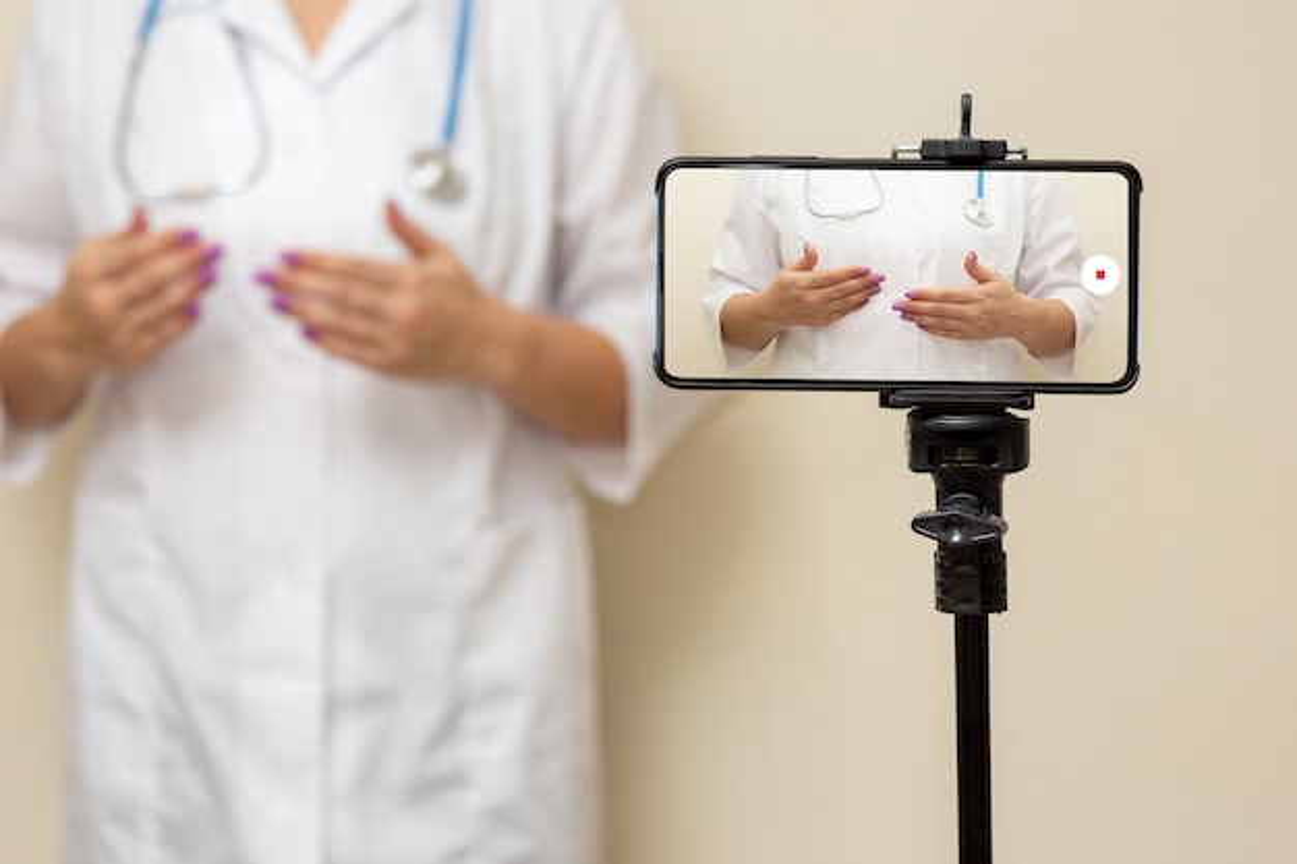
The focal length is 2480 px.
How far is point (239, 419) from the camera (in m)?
0.99
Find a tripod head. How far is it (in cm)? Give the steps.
Pixel: (968, 500)
Edges: (964, 407), (972, 614)
Size in the image = sqrt((972 - 964)^2 + (614 - 407)^2) = 207 px
Real size ≈ 6.9 cm
Depth = focal length * real size / size in the image = 2480 * 6.9 / 207 = 82.7 cm
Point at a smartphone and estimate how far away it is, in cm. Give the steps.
Pixel: (900, 274)
Edges: (659, 270), (1136, 278)
Size in the image = sqrt((1136 - 659)^2 + (278 - 270)^2) = 477 px
Real size ≈ 15.9 cm
Depth = focal length * real size / size in the image = 2480 * 15.9 / 477 = 82.7 cm
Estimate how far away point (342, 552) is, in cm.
98.6
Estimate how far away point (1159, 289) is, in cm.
112.3
